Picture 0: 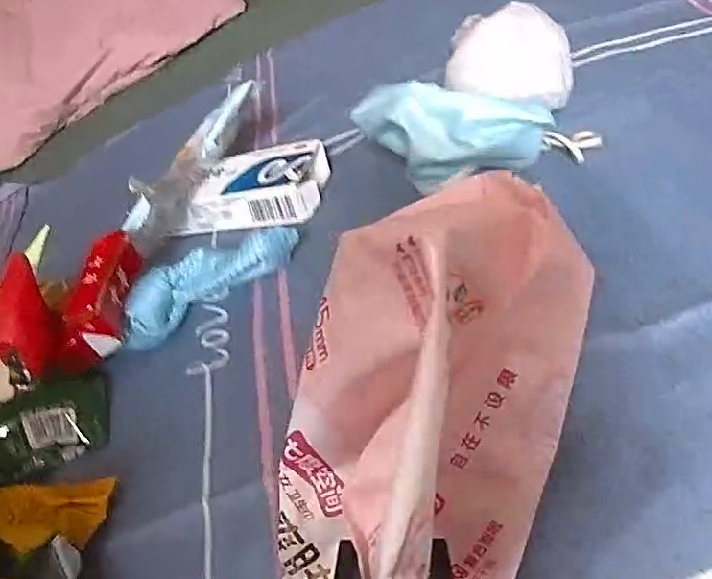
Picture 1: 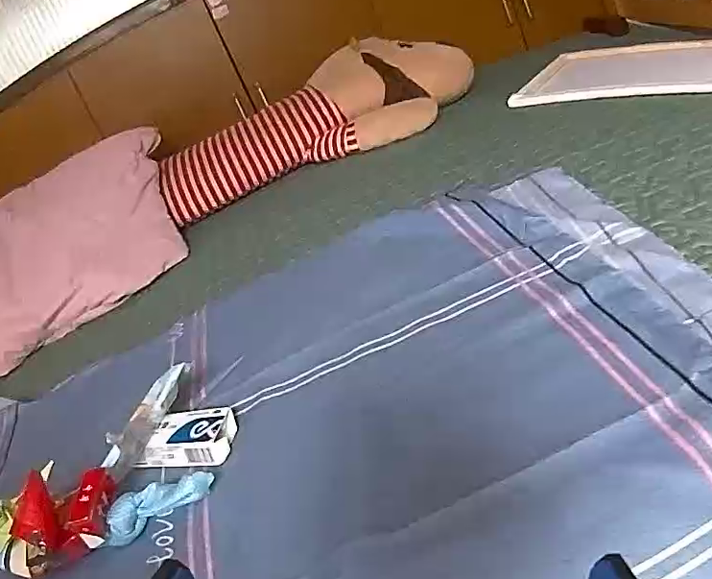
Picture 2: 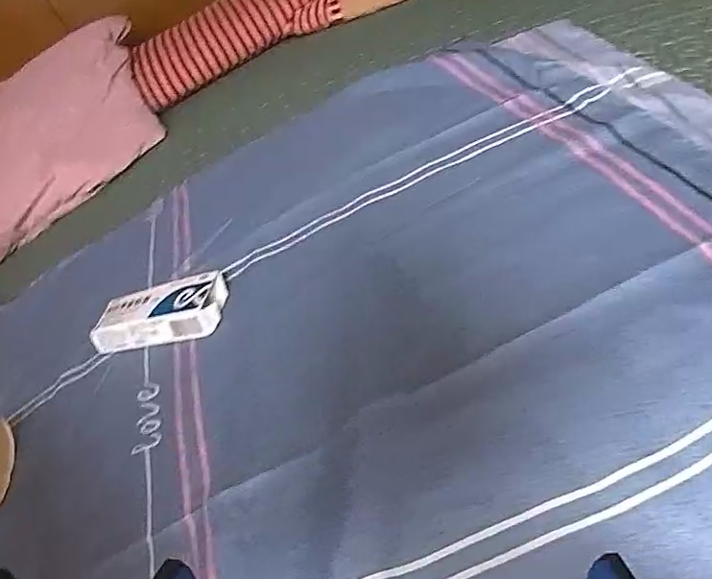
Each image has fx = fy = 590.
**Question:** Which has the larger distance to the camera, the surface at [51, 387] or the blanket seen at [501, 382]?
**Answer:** the surface at [51, 387]

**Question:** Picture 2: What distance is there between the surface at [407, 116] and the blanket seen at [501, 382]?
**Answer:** 14.0 inches

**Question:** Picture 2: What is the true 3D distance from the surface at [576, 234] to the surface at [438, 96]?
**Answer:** 11.2 inches

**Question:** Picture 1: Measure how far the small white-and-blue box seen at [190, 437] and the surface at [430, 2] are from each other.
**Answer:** 54.4 inches

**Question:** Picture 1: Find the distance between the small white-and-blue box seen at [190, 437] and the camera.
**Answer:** 19.3 inches

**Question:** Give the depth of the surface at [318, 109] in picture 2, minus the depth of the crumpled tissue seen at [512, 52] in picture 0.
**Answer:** 16.5 inches

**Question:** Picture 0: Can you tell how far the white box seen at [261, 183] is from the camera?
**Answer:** 13.2 inches

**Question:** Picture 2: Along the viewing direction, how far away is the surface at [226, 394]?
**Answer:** 14.7 inches

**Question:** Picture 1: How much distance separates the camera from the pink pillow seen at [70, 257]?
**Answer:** 39.4 inches

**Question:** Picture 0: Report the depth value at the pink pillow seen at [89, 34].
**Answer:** 30.8 inches

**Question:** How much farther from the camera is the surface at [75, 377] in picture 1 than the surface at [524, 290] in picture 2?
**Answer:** 17.6 inches

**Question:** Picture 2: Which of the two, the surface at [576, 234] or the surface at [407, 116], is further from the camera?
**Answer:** the surface at [407, 116]

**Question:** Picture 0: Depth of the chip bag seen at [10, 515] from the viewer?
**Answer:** 8.4 inches

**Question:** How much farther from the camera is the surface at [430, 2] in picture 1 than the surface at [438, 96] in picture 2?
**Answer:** 35.3 inches

